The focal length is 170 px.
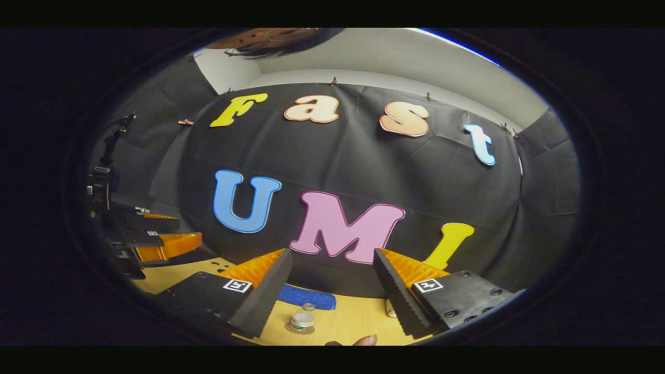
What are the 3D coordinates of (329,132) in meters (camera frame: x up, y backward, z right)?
(0.326, -0.638, 0.007)

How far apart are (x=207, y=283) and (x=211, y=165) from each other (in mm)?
822

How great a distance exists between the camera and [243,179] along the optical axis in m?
0.660

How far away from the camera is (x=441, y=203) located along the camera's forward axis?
1.895 feet

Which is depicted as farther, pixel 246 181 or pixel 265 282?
pixel 246 181

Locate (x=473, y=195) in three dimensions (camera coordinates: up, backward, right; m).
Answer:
(0.038, -0.544, 0.628)

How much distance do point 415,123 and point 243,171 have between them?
76.3 cm

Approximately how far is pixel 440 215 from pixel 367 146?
429 mm

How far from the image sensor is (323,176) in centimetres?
64.7

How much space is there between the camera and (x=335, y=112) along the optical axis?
0.638 metres

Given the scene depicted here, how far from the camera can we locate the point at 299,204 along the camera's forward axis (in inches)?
26.09

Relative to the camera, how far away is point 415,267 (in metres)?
0.103

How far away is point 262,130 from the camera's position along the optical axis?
2.129ft

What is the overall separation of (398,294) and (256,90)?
3.299 feet

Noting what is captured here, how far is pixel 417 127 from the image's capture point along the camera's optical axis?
0.572 m

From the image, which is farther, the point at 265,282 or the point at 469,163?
the point at 469,163

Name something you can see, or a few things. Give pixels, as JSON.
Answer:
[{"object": "small clear water bottle", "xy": [302, 318]}, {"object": "blue cloth", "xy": [308, 298]}]
